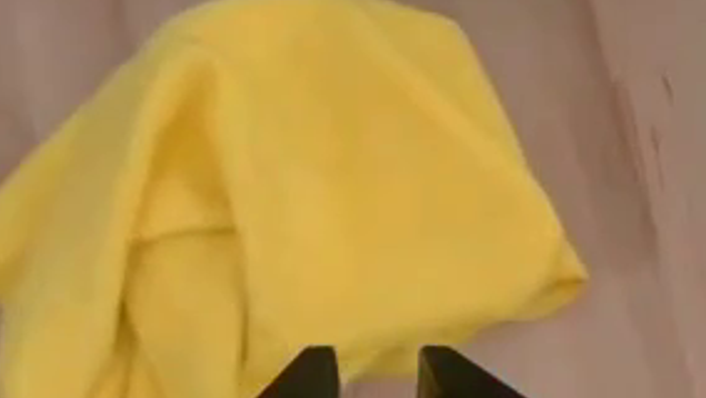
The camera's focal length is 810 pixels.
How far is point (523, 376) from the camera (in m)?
0.304
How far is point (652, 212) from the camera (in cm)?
31.0
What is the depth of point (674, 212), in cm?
31.0
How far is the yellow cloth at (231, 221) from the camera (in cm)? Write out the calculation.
True size ~ 19.7 cm
Opposite edges: (1, 323), (501, 102)
Size in pixels = sqrt((501 - 1)**2 + (323 - 102)**2) = 547 px
Depth = focal length * true size / size in pixels = 810 * 19.7 / 547 = 29.2 cm
